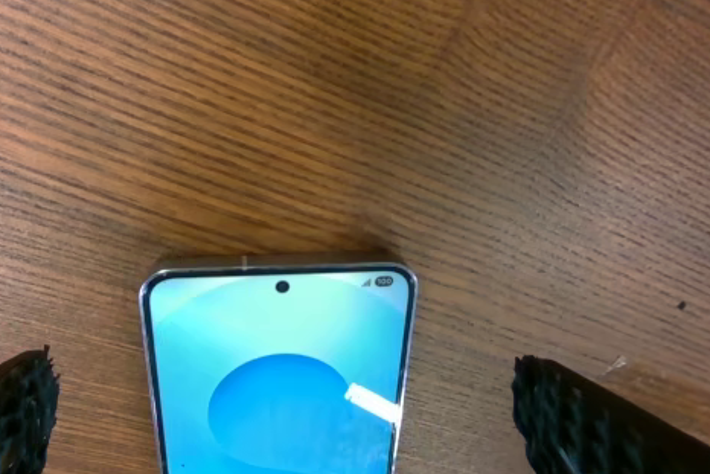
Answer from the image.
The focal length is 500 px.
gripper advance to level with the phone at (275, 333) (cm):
3
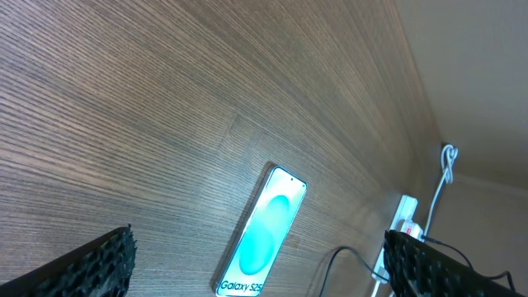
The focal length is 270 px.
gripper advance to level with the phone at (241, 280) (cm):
12
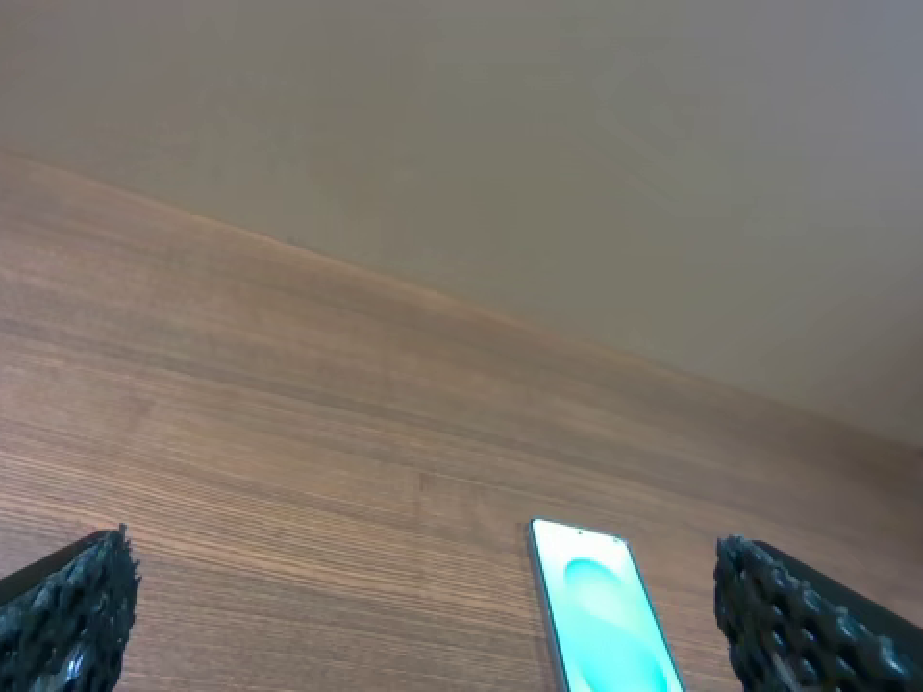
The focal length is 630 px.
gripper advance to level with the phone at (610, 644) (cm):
15
